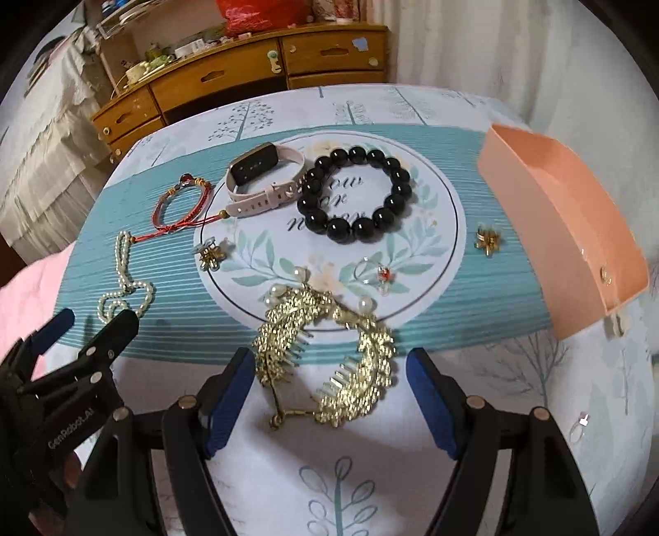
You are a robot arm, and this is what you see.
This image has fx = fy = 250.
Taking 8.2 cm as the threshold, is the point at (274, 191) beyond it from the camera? yep
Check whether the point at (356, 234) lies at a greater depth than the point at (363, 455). yep
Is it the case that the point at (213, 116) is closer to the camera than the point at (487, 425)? nope
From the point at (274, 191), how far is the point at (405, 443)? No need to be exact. approximately 17 cm
